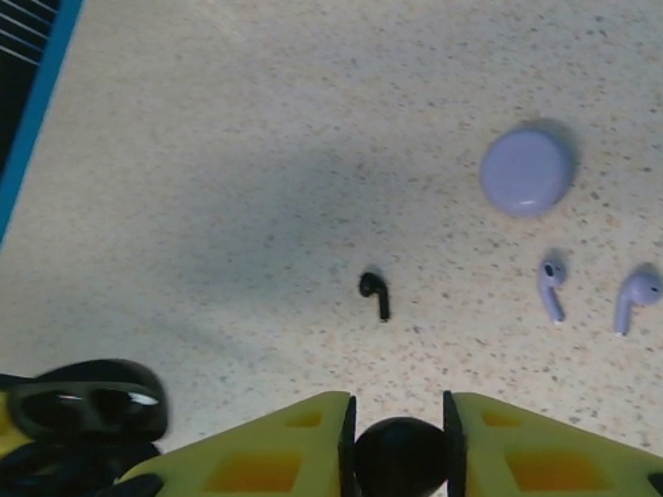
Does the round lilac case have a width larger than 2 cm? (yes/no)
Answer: Yes
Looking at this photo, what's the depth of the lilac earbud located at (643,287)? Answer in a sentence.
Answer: In camera coordinates, the lilac earbud located at (643,287) has a depth of 24.6 cm.
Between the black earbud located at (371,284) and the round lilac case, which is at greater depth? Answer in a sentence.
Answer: When the black earbud located at (371,284) and the round lilac case are compared by camera distance, the farther is the black earbud.
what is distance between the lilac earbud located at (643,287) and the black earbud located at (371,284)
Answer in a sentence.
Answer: The real-world distance between the lilac earbud located at (643,287) and the black earbud located at (371,284) is approximately 15.3 cm.
